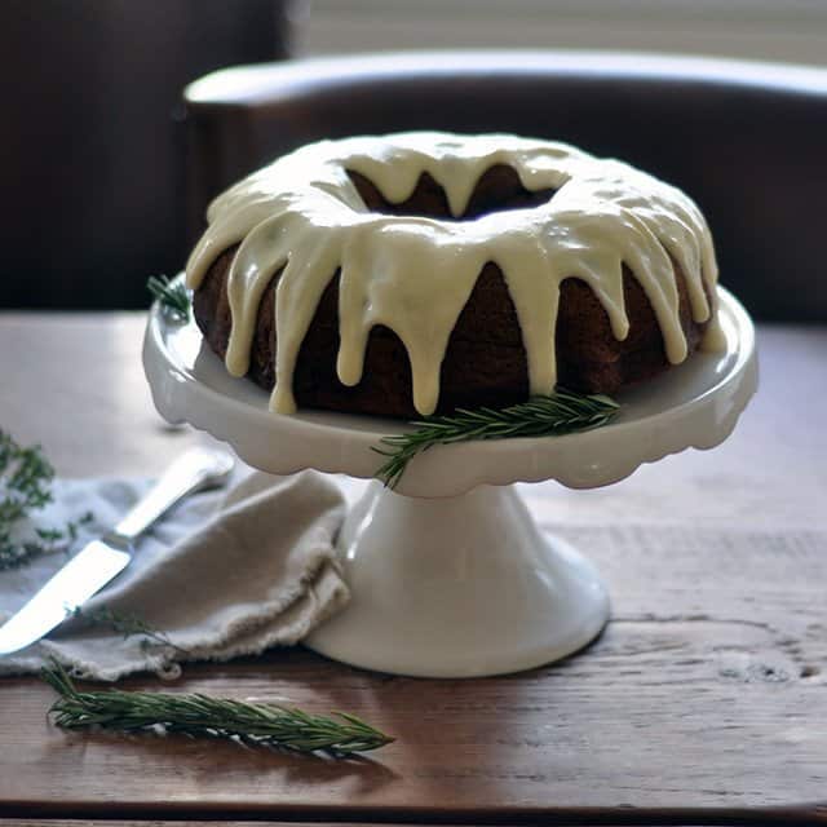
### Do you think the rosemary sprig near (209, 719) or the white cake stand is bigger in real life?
white cake stand

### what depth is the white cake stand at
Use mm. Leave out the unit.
1095

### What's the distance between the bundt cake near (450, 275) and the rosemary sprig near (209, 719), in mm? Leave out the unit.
225

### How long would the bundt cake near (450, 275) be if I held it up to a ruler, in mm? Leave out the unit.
240

